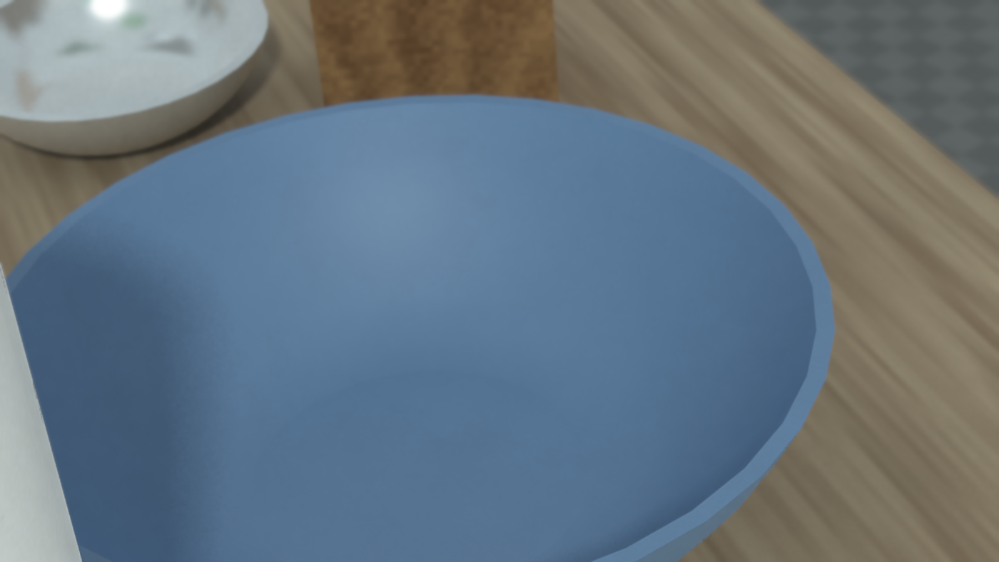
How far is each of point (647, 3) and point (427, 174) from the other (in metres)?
0.14

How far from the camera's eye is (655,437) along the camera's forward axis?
34.1 centimetres

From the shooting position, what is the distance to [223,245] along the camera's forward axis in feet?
1.22

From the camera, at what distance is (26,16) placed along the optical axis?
476 millimetres

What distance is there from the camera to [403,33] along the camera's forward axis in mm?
426

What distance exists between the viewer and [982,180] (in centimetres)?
156.1

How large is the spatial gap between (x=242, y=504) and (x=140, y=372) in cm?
3.4

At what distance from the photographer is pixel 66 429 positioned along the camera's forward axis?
1.080 feet

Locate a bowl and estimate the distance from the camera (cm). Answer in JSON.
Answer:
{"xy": [120, 69], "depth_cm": 47.7}

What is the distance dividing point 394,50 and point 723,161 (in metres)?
0.10

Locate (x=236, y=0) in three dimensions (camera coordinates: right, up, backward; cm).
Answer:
(-6.5, 7.0, -47.0)

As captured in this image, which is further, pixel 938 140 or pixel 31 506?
pixel 938 140

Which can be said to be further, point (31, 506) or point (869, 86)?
point (869, 86)

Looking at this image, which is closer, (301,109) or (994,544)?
(994,544)

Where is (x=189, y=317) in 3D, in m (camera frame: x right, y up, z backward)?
(-0.060, -0.007, -0.363)

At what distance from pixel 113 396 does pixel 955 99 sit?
141.9 centimetres

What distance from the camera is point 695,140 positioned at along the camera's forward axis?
0.44 metres

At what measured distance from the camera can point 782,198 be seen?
0.41m
